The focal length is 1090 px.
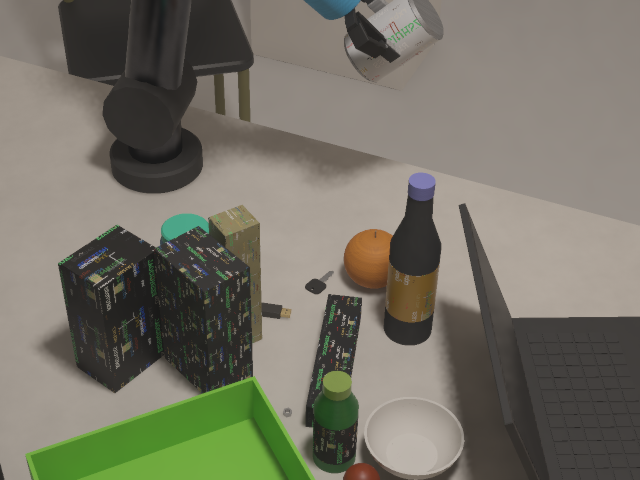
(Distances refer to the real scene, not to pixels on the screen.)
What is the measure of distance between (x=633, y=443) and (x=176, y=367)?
0.531 meters

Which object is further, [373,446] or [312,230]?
[312,230]

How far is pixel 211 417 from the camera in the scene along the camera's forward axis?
3.973 feet

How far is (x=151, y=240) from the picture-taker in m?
1.483

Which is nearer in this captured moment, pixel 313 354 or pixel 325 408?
pixel 325 408

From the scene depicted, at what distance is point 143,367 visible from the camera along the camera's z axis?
4.248 ft

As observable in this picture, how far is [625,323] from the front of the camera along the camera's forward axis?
4.459 ft

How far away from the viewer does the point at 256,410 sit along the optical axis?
1224mm

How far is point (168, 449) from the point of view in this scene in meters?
1.207

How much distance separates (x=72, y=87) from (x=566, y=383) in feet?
3.097

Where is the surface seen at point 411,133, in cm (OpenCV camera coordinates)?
(26.7, -31.1, 318.9)

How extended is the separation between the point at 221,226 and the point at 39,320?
304 mm

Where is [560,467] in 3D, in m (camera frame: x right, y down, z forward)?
(0.261, 0.247, 1.185)

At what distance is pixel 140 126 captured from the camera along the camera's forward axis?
1497 millimetres

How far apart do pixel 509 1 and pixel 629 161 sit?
3.171ft

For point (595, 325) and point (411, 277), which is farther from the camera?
point (595, 325)

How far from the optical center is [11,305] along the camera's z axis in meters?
1.381

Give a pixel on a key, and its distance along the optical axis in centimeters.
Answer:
(318,284), 141.7 centimeters
